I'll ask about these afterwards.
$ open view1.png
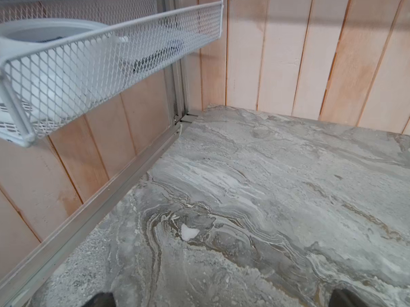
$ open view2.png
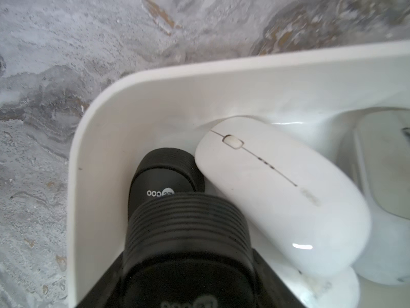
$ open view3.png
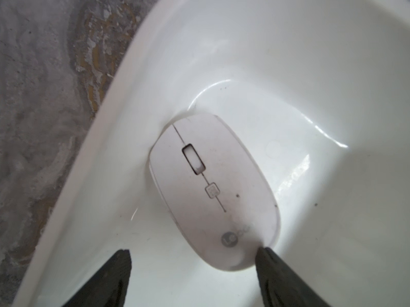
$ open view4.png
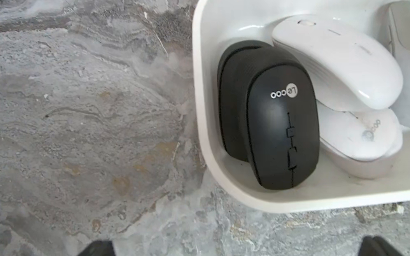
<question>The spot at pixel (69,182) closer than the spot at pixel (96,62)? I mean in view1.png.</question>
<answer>No.</answer>
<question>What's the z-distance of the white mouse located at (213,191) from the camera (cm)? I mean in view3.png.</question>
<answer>9.4 cm.</answer>
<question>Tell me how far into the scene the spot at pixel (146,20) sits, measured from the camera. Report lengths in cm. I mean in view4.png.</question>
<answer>26.0 cm.</answer>
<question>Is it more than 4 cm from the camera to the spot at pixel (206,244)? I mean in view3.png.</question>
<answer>Yes.</answer>
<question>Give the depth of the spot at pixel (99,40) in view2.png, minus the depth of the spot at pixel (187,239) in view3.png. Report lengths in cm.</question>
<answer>6.9 cm.</answer>
